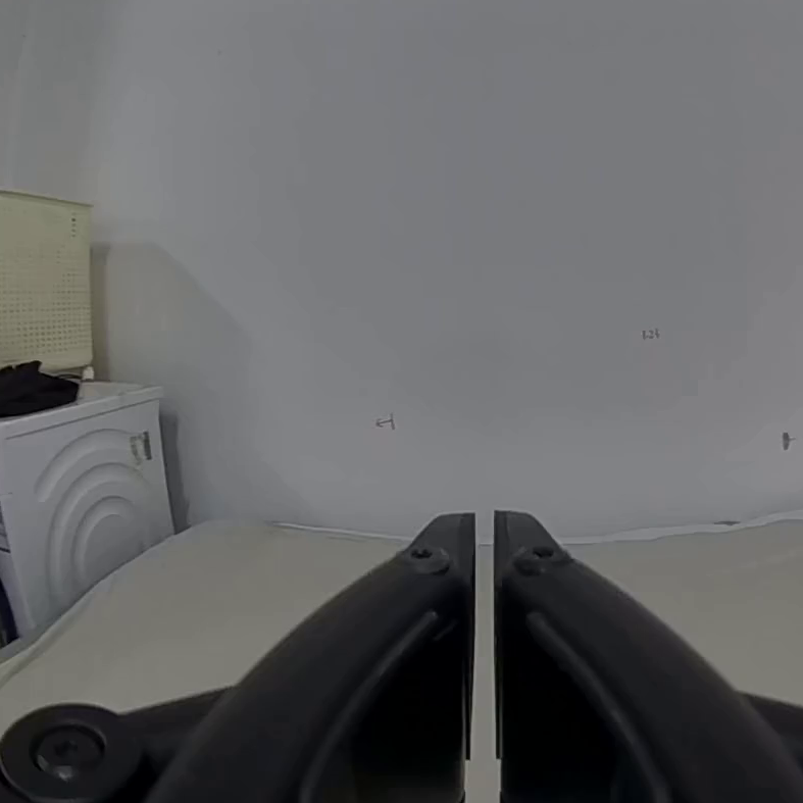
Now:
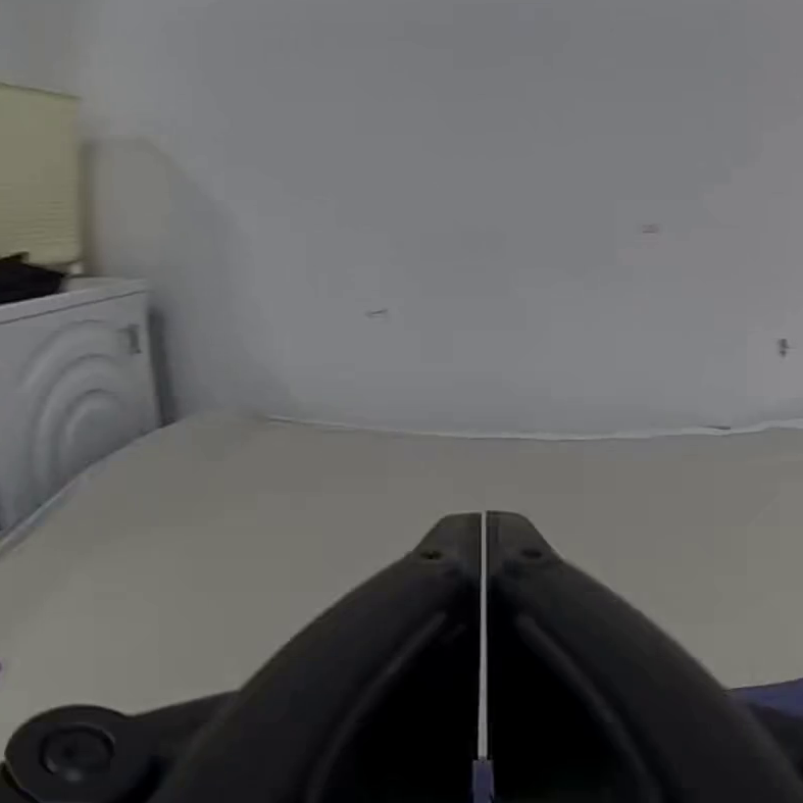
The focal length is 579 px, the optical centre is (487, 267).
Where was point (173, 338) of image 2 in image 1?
[186, 443]
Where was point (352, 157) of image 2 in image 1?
[358, 270]
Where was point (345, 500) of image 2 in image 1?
hidden
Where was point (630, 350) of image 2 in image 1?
[635, 452]
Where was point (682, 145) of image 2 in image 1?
[680, 249]
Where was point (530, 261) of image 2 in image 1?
[534, 370]
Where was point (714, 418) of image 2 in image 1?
[721, 513]
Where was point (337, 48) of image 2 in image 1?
[340, 162]
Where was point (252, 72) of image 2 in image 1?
[258, 185]
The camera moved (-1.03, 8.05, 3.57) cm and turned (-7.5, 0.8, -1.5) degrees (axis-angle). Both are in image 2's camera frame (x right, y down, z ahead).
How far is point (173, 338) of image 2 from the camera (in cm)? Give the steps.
In image 1: (186, 443)
Lens distortion: too large to triangulate
Estimated depth ≈ 145.5 cm
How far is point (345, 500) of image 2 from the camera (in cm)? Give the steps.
In image 1: hidden, so can't triangulate
Estimated depth ≈ 91.0 cm
